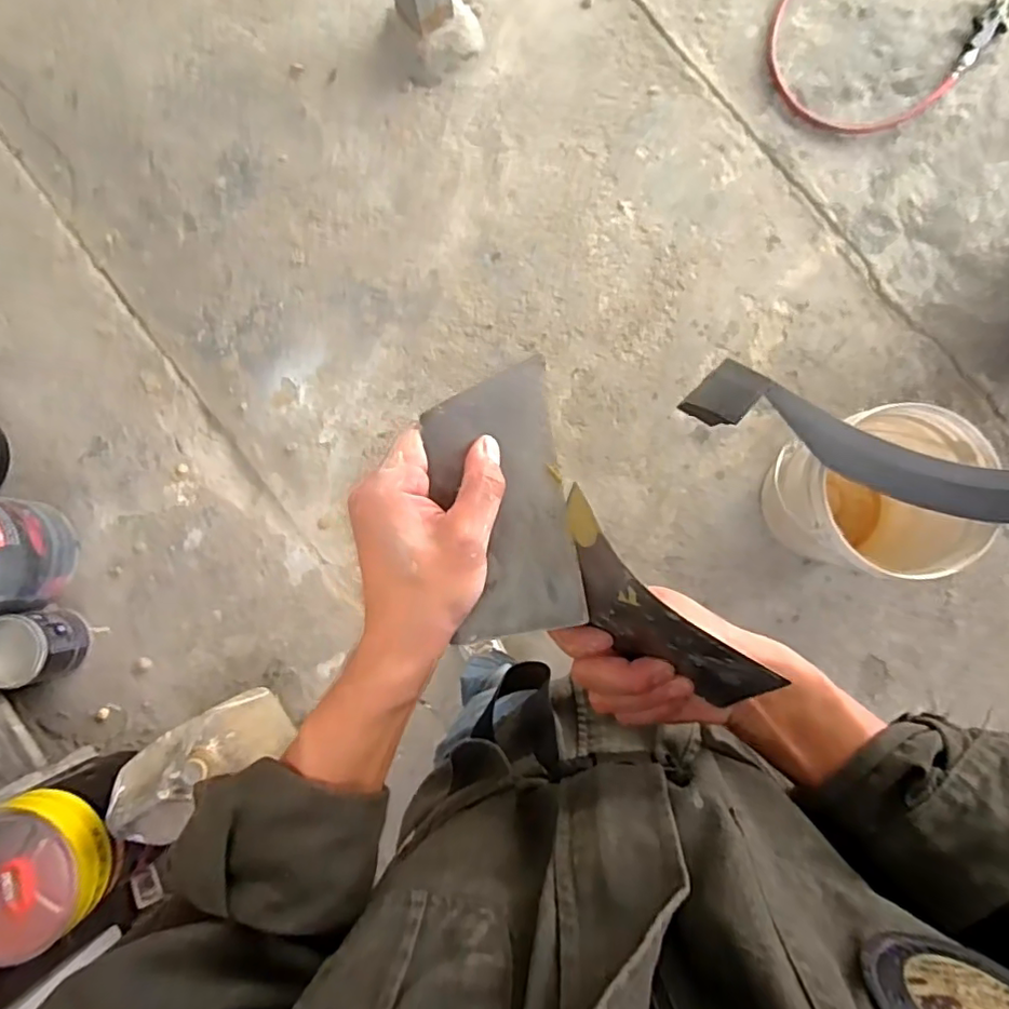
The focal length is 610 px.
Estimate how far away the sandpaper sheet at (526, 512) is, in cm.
32.0
